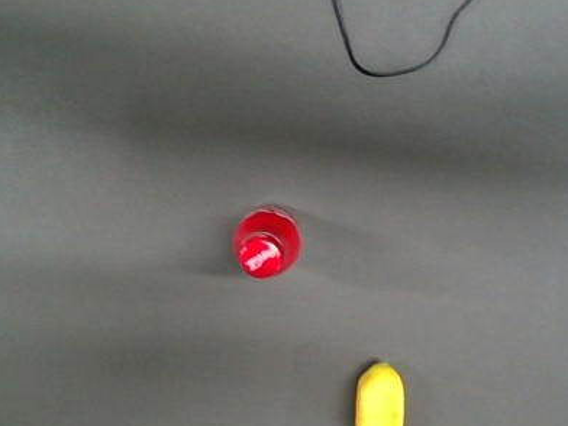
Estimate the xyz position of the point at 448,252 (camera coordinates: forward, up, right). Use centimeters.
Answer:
(53.6, -3.9, 16.0)

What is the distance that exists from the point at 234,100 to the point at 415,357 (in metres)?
0.303

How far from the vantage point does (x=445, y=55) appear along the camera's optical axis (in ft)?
1.727

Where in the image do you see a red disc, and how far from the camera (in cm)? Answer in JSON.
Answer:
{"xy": [267, 242], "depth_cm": 35.8}

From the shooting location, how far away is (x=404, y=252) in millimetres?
536

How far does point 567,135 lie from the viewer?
20.82 inches

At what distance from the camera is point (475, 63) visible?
526 mm

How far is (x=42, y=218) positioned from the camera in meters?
0.539

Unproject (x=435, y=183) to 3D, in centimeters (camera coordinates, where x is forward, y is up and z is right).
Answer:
(53.2, 2.8, 14.5)

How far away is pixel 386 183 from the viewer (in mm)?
533

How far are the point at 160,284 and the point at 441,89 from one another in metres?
0.325

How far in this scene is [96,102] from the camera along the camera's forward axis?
533mm

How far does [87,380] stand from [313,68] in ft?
1.223

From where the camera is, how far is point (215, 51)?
0.529 metres

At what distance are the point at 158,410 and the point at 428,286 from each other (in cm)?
29.5
